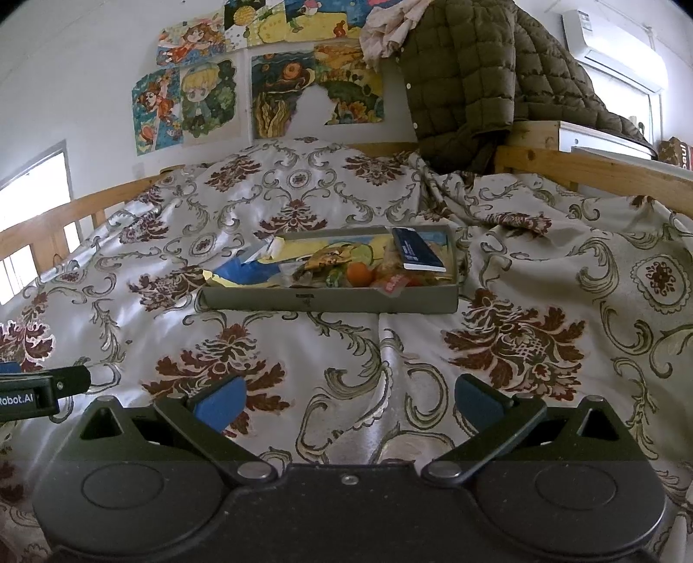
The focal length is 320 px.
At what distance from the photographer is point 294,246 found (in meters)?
0.629

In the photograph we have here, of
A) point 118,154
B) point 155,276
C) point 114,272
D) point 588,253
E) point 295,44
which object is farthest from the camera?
point 118,154

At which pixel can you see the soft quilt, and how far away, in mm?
(433, 368), 280 mm

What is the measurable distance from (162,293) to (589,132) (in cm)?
91.6

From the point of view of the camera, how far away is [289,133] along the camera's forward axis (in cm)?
116.5

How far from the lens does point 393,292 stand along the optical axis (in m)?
0.344

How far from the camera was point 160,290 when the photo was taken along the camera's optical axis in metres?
0.458

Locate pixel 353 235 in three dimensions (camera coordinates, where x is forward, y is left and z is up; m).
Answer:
(0.622, -0.004, 0.124)

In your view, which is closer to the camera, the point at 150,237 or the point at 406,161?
the point at 150,237

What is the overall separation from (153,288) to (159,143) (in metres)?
1.069

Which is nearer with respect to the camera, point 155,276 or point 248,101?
point 155,276

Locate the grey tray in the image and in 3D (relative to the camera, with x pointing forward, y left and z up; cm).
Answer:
(328, 299), at (39.4, 2.7, 0.0)

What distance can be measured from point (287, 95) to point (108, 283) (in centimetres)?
104.4

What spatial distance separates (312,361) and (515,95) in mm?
855

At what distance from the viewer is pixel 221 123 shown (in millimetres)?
1114

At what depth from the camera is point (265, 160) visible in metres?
0.840

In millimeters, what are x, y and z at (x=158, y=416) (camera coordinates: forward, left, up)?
(68, 49, -30)

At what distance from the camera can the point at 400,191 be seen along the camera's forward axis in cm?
77.0

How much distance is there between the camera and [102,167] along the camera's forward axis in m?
1.112
